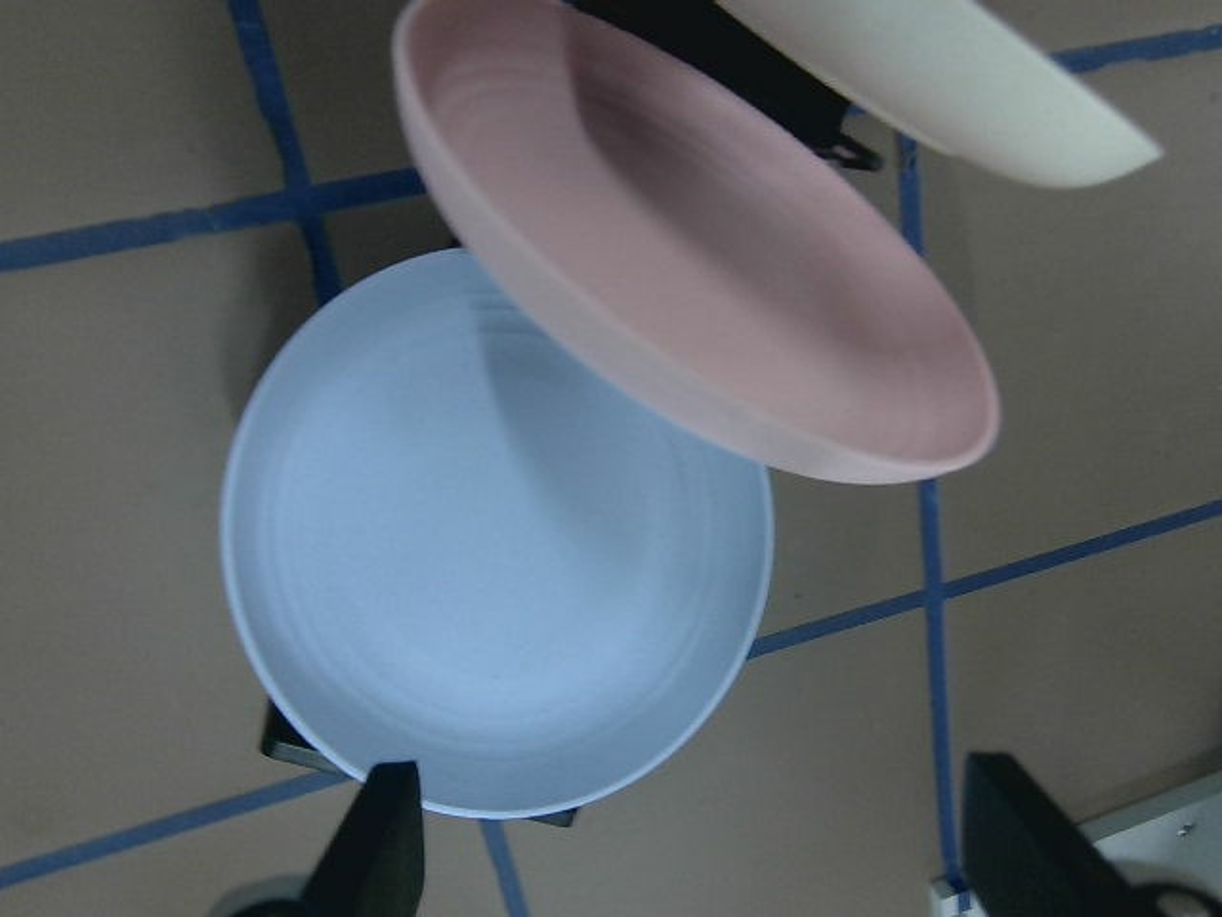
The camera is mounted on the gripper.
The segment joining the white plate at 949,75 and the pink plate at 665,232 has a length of 11.4 centimeters.
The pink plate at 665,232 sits 28.7 centimeters from the camera.
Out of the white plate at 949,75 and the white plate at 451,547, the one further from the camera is the white plate at 451,547.
